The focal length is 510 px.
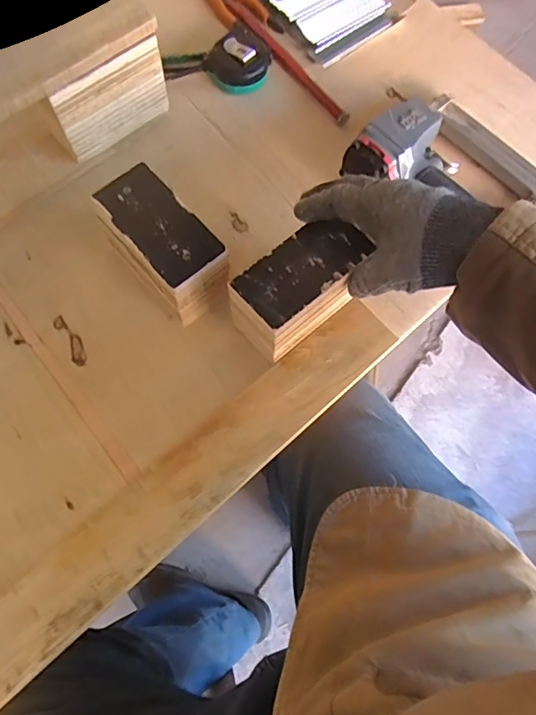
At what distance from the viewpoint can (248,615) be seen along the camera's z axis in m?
0.853

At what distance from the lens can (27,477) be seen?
1.430 ft

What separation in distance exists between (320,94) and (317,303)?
297mm

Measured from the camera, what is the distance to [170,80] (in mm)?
574

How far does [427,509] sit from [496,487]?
2.192ft

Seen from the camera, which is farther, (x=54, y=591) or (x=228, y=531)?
(x=228, y=531)

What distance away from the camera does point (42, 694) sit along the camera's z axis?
1.590 ft

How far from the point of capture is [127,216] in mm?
430

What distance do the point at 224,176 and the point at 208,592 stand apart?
2.227ft

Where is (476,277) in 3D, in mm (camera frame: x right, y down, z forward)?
(142, -55, 344)

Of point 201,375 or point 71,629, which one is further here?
point 201,375

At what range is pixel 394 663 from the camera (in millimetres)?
354

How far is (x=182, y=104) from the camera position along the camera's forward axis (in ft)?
1.860

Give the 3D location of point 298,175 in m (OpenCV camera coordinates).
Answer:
(0.033, -0.197, 0.548)

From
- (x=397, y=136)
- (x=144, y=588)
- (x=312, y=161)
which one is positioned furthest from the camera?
(x=144, y=588)

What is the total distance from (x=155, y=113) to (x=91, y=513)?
1.337 ft

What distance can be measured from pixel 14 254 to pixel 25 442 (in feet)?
0.625

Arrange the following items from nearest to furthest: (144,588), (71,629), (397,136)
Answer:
1. (71,629)
2. (397,136)
3. (144,588)

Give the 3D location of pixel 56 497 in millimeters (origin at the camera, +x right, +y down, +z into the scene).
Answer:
(-180, 119, 431)

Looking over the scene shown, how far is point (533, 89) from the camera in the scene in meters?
0.599

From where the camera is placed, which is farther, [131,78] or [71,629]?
[131,78]

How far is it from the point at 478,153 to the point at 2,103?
46.6 centimetres

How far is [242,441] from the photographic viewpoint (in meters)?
0.440
